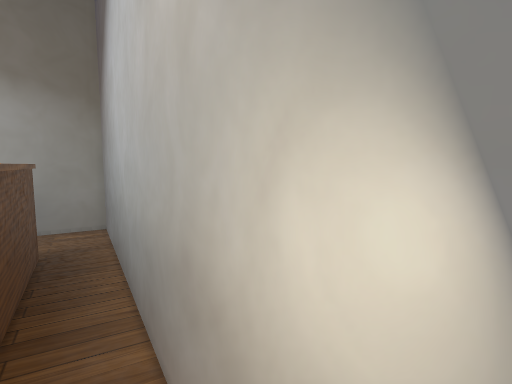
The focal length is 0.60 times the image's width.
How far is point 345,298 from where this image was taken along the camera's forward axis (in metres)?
0.304

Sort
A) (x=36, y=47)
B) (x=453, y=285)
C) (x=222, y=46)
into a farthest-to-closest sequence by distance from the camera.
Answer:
(x=36, y=47)
(x=222, y=46)
(x=453, y=285)

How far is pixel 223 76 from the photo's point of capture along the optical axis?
0.527 metres

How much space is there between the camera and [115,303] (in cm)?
168.3

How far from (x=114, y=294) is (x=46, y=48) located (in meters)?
2.846

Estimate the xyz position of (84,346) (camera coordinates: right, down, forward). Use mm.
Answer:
(-707, 637, 1288)

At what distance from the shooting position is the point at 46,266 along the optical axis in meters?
2.306

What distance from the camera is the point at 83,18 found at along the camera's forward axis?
335.6 centimetres

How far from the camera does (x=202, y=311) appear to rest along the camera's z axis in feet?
2.267

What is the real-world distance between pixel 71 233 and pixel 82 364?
8.610 ft

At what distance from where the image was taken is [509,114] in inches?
7.10

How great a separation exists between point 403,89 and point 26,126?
152.82 inches

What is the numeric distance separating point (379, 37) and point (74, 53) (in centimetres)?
394.1

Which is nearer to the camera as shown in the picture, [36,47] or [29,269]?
[29,269]

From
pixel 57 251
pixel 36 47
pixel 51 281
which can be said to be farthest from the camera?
pixel 36 47

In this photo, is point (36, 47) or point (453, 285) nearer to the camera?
point (453, 285)

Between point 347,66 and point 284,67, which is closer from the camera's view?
point 347,66

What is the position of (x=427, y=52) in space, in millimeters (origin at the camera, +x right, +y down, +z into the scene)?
(121, -98, 220)

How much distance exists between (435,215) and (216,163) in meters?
0.411

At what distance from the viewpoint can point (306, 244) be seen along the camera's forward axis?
1.157 ft

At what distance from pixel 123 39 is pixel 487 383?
181.3 centimetres

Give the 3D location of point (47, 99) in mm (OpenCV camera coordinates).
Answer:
(-2173, -964, 3255)

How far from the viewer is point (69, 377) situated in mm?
1101
